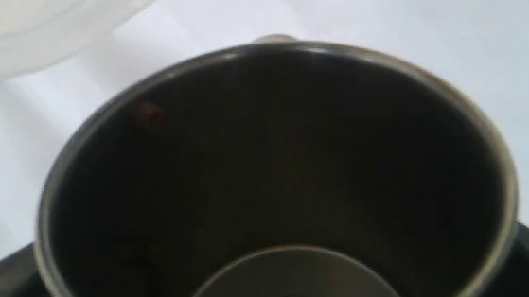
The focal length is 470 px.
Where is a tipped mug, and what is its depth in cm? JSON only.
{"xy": [279, 194], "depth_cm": 13.2}
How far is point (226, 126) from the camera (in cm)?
11.8
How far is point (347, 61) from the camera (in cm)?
10.5
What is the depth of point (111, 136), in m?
0.100
